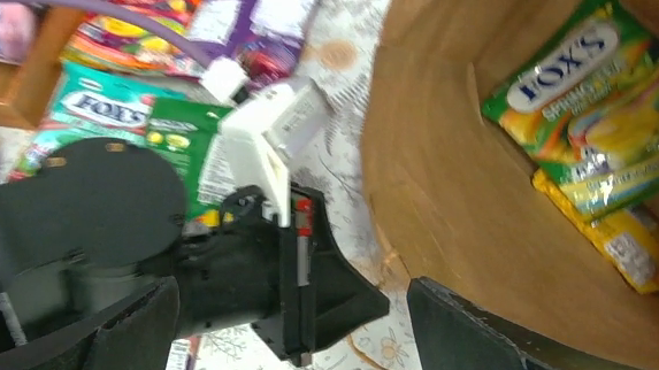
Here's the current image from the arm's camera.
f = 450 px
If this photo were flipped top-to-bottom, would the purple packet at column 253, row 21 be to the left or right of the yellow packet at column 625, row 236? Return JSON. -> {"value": "left"}
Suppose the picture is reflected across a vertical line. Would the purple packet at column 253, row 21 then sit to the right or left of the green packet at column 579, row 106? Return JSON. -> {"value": "right"}
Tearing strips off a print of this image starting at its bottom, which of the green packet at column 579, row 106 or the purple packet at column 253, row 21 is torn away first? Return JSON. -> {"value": "the green packet"}
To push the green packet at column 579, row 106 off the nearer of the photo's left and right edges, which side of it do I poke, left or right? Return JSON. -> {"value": "left"}
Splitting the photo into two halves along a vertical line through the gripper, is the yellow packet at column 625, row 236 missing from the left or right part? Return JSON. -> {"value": "left"}
